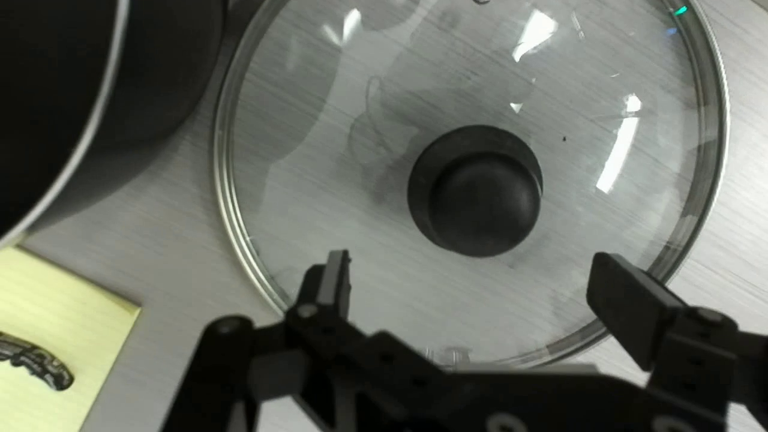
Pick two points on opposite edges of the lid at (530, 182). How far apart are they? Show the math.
True size ≈ 26.5 cm
Edges: (217, 182), (718, 182)
Size in the image = 718 - 217 = 501 px
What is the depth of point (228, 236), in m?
0.245
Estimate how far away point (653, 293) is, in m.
0.128
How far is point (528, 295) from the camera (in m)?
0.259
